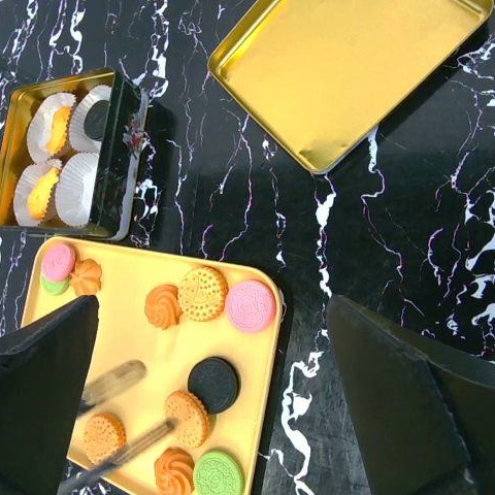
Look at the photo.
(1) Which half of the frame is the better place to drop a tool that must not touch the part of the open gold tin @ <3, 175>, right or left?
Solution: right
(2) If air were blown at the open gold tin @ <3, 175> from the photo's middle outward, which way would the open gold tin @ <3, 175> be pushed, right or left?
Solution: left
